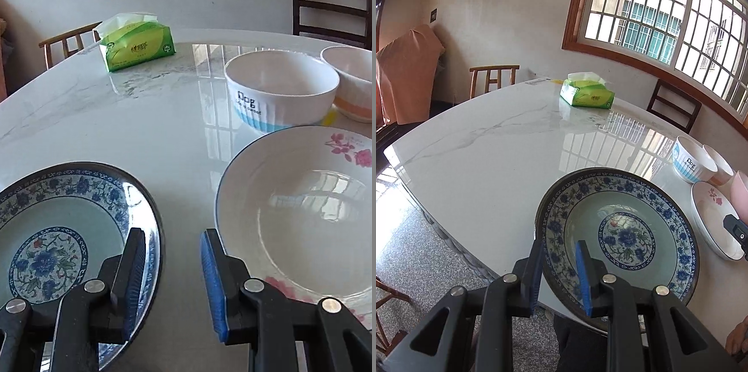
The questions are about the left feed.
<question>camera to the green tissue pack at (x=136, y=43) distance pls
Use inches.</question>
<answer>16.5 in</answer>
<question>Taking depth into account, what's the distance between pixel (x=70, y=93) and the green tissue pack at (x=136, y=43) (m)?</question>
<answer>0.150 m</answer>
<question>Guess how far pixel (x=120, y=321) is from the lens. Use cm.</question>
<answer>6.8 cm</answer>
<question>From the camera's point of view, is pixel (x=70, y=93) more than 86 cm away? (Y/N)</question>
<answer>N</answer>
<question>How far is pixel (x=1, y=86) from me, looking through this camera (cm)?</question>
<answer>162.3 cm</answer>
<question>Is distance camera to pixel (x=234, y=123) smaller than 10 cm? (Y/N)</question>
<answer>N</answer>
